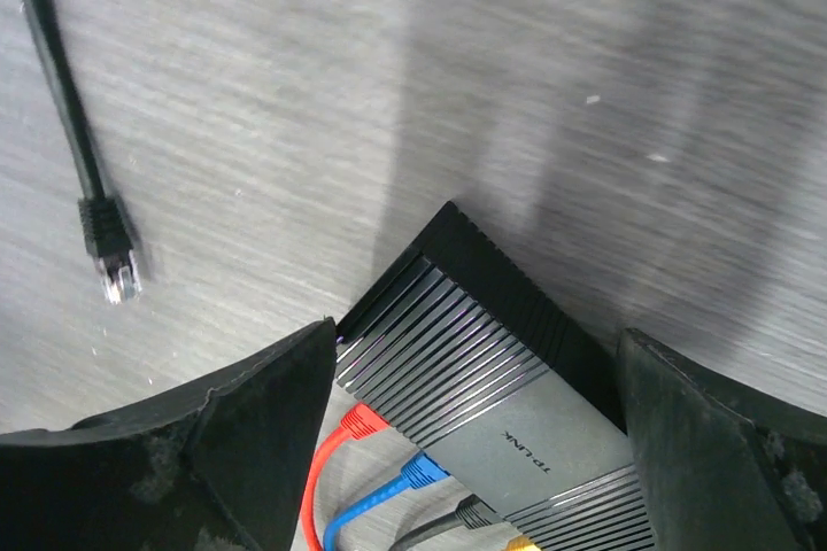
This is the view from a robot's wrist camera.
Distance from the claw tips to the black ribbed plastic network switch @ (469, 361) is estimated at 11 mm.
